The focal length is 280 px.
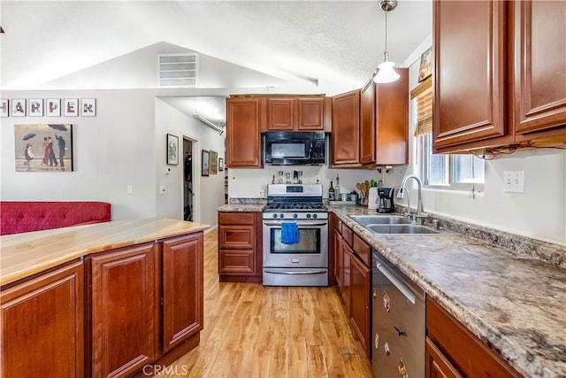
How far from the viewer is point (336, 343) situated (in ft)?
6.85

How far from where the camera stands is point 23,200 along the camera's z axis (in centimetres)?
411

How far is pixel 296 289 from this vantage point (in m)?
3.14

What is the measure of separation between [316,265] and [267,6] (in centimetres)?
261

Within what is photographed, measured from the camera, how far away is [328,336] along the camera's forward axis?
85.4 inches

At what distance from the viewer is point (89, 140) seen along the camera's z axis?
4.06 m

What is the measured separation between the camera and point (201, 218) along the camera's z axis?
5754mm

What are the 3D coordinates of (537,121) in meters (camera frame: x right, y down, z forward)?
(0.76, -0.20, 0.82)

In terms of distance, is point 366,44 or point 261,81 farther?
point 261,81

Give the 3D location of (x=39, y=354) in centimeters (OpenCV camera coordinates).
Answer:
(-99, 67, 112)

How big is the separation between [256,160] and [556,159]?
2.83 meters

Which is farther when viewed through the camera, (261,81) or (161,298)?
(261,81)

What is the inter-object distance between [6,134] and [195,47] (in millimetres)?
3110

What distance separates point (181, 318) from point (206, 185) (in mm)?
4520

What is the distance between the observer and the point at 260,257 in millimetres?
3258

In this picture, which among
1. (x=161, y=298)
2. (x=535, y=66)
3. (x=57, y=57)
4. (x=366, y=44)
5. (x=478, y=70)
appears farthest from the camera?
(x=57, y=57)

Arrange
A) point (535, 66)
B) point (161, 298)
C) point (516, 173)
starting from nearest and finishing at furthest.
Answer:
point (535, 66) < point (516, 173) < point (161, 298)

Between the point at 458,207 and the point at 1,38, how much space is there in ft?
16.8

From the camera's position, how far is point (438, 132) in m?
1.39

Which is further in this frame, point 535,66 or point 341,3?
point 341,3

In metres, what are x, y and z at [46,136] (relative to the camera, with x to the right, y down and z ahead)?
(-3.47, -0.76, 4.04)

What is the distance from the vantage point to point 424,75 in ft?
7.20

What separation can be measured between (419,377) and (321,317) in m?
1.52
